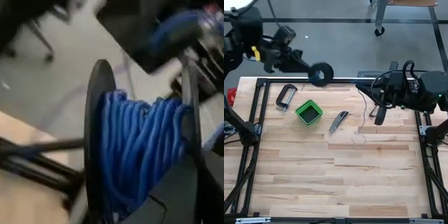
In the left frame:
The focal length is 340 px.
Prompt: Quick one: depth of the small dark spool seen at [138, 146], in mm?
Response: 113 millimetres

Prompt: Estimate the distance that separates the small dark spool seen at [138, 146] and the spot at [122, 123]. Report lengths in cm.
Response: 1.2 centimetres

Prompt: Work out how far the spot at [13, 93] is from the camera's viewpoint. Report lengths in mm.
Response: 2508 millimetres

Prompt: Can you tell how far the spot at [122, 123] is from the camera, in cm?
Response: 12.0 centimetres

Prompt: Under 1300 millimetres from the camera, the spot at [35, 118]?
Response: No

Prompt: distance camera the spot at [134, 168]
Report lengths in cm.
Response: 11.3 centimetres

